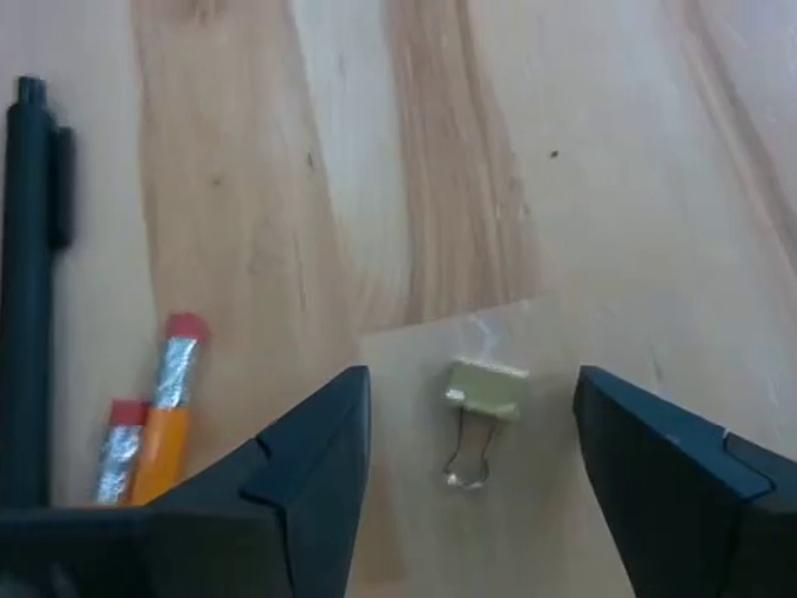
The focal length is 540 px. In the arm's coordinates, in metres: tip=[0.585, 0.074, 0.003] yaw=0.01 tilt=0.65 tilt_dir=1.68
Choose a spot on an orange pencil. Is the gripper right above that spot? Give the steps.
Orange pencil: at (158, 474)
Where the gripper would land: (486, 394)
Offset right in the image ≈ -0.065 m
Offset up in the image ≈ -0.016 m
Image right, in the arm's axes = (cos(yaw), sin(yaw)) = (cos(0.01), sin(0.01)) = (1.000, 0.010)
Image up, in the arm's axes = (-sin(yaw), cos(yaw)) = (-0.010, 1.000)
Move = offset right * image right + offset up * image up = -0.065 * (1.000, 0.010) + (-0.016) * (-0.010, 1.000) = (-0.065, -0.017) m
Goal = tip + move = (0.585, 0.074) + (-0.065, -0.017) = (0.520, 0.057) m
Distance to move = sqrt((-0.065)^2 + (-0.017)^2) = 0.067 m
Lined up (within 0.02 m)? 0.067 >= 0.02, so no
